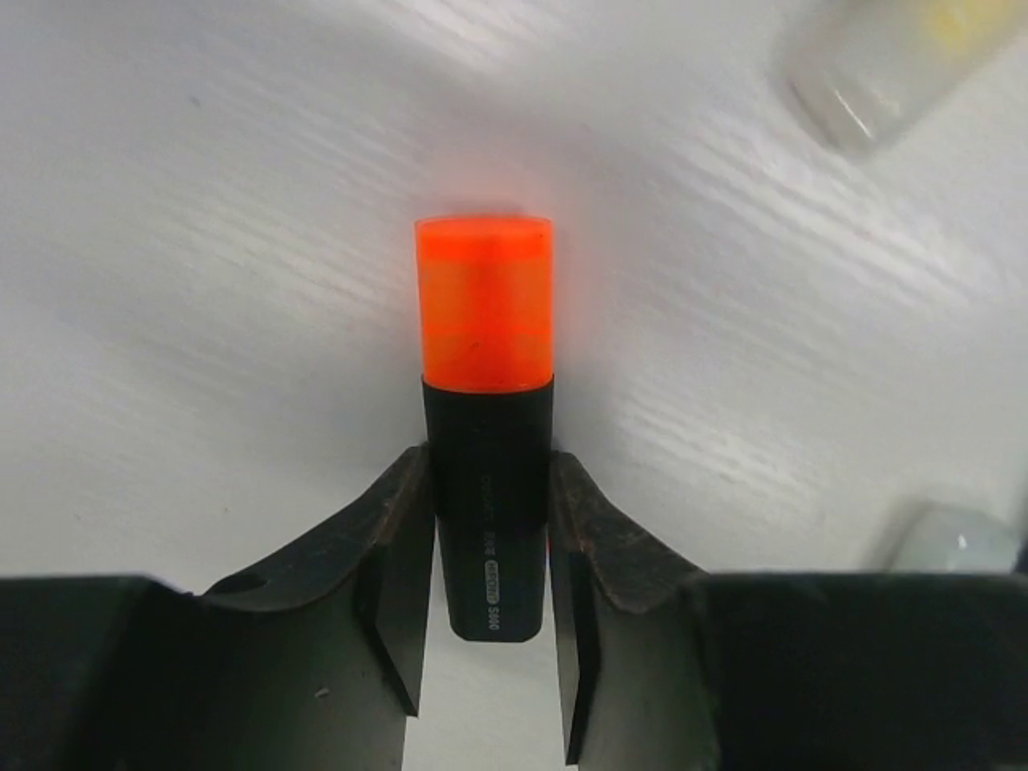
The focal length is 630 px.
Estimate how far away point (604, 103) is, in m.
0.119
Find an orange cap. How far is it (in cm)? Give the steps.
Pixel: (484, 265)
Opposite edges: (421, 304), (550, 304)
Apparent span = 550 - 421 = 129 px
True span: about 2.5 cm
Distance from the camera = focal length * true span / apparent span = 630 * 2.5 / 129 = 12.2 cm
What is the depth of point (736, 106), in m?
0.118
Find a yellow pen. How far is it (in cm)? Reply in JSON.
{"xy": [890, 57], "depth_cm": 10.9}
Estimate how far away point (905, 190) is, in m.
0.124
